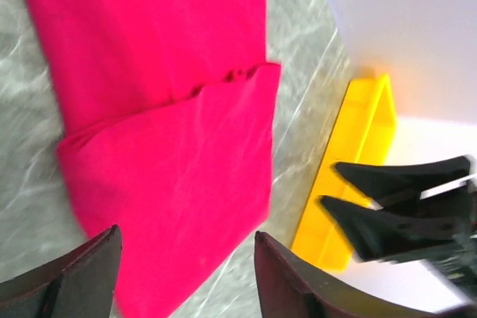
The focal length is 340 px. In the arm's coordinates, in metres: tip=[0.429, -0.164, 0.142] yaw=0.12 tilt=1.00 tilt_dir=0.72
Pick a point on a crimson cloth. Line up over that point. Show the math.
Crimson cloth: at (166, 82)
Going straight down, the gripper lands at: (41, 177)
Gap right in the picture ≈ 0.104 m
Gap up in the picture ≈ 0.056 m
Picture right, in the arm's axes = (cos(yaw), sin(yaw)) = (cos(0.12), sin(0.12)) = (0.993, 0.120)
Picture up, in the arm's axes = (-sin(yaw), cos(yaw)) = (-0.120, 0.993)
Move = gap right × picture right + gap up × picture up = 0.104 × (0.993, 0.120) + 0.056 × (-0.120, 0.993) = (0.097, 0.068) m
Goal = tip + move = (0.429, -0.164) + (0.097, 0.068) = (0.526, -0.096) m
Distance to move = √(0.097² + 0.068²) = 0.118 m
Lined up before the move (within 0.02 m)? 0.118 ≥ 0.02, so no
